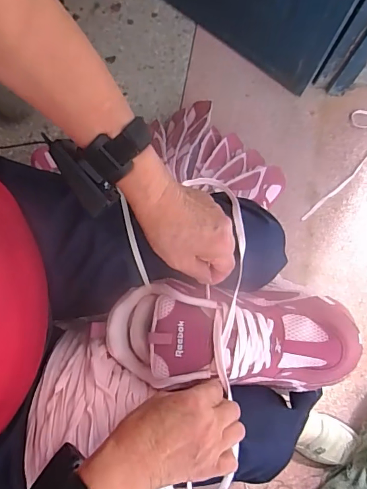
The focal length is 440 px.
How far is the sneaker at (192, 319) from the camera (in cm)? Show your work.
Edge pixels: (103, 334), (360, 338)
Actual size parallel to the image plane ≈ 27.2 cm
Apparent size = √((360 − 103)² + (338 − 334)²) = 257 px
Depth = focal length × actual size ÷ apparent size = 440 × 27.2 ÷ 257 = 46.6 cm
